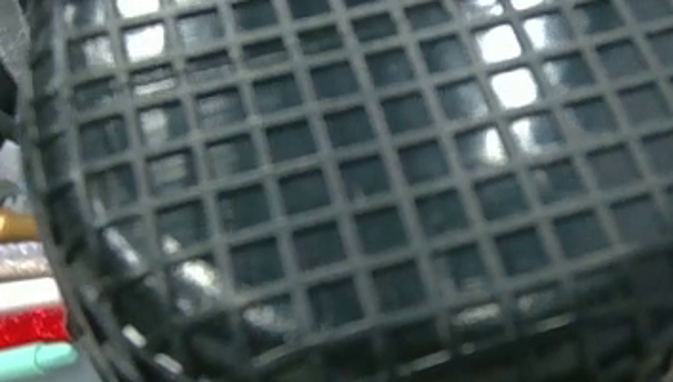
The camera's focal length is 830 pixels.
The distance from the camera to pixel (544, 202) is 5 cm.
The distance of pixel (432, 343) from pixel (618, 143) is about 2 cm.
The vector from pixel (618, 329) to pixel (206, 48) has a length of 3 cm.
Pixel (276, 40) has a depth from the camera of 6 cm.
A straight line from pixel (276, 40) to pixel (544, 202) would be 2 cm long.
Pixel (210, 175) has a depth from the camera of 5 cm.
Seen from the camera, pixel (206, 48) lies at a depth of 6 cm.
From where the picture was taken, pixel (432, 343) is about 5 cm away.
